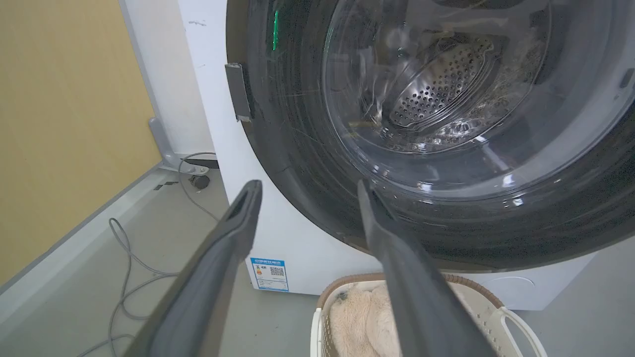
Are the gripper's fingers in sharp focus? No, the gripper's fingers look blurry, especially toward the bottom of the photo.
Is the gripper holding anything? No, its two fingers are apart with nothing gripped between them.
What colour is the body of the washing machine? The body of the washing machine is white.
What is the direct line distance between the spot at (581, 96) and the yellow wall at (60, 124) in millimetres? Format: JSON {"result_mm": 1027}
